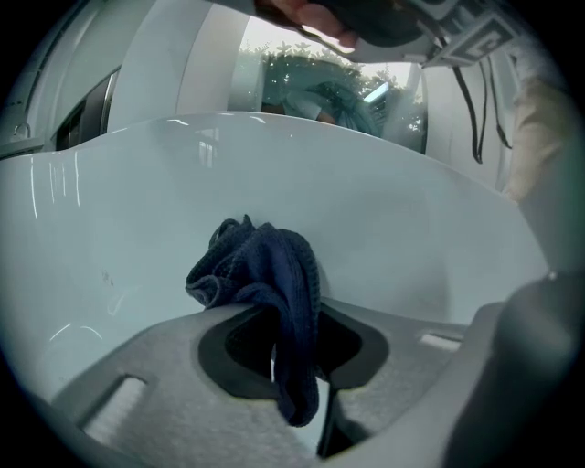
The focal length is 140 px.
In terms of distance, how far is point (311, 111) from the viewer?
0.997 meters

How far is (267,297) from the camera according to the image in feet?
0.300

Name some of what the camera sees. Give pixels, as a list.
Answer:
- dark blue cloth (266, 270)

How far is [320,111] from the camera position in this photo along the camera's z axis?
994 mm

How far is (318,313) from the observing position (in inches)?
3.25
